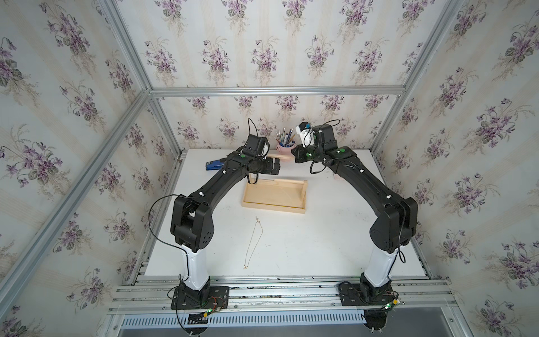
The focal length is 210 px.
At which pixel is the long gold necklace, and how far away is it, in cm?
(249, 246), 86.7 cm
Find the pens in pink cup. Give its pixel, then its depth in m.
(284, 139), 1.138 m
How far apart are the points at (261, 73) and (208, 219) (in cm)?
72.1
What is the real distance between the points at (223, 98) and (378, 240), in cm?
89.2
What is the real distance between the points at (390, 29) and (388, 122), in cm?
44.5
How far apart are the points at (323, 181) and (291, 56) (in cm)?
60.4
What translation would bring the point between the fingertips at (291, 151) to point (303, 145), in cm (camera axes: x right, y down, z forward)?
3.3, -1.2, -10.9
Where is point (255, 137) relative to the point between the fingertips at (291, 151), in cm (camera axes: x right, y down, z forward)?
-14.0, -3.2, -16.6
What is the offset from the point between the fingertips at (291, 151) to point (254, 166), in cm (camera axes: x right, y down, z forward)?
-14.1, 6.7, -19.6
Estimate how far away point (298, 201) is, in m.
1.020
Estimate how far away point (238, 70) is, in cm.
92.4
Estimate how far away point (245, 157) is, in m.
0.647
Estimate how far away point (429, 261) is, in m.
0.876
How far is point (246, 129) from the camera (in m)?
1.155
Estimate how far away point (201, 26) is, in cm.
79.0
